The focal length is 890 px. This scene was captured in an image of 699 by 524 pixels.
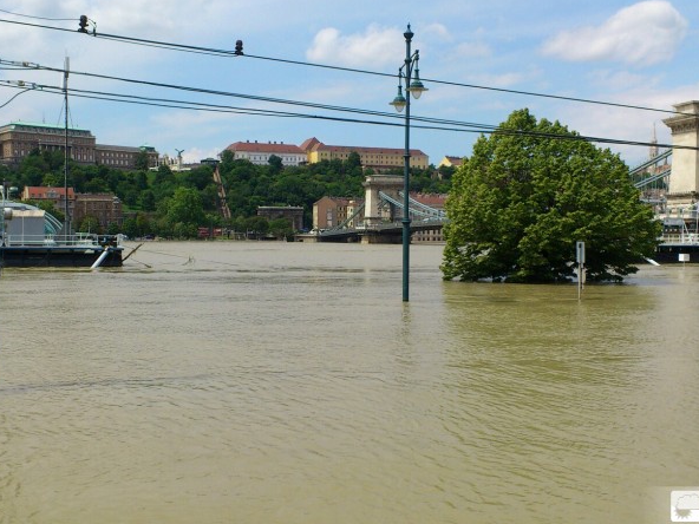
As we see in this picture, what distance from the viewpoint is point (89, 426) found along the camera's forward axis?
10260 millimetres

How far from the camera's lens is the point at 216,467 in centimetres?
853

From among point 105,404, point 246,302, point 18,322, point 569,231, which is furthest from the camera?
point 569,231

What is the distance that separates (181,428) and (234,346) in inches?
288

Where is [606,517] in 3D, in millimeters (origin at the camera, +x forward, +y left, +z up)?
(7162, -2060, -2051)

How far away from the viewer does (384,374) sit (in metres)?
13.9

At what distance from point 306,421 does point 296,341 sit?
771 centimetres

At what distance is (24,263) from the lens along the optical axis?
183 ft

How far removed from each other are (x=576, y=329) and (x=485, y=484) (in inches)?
518

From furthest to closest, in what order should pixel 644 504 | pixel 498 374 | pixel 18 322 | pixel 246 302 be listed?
pixel 246 302 > pixel 18 322 > pixel 498 374 > pixel 644 504

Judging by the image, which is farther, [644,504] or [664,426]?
[664,426]

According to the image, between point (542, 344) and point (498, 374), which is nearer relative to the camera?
point (498, 374)

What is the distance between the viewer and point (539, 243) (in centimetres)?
3798

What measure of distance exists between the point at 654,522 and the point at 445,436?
3051 mm

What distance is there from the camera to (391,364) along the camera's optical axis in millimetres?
15077

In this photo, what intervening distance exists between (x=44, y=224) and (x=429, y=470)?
199 ft

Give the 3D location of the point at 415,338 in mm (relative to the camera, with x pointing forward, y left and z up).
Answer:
(18697, -1374, -1597)

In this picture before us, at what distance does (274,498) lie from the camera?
764 cm

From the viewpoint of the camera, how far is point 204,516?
7172 millimetres

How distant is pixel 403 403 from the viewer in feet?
38.1

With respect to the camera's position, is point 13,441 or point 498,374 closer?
point 13,441

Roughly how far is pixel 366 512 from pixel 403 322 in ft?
48.2

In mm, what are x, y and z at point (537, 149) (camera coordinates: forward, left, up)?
(39695, -8381, 5017)
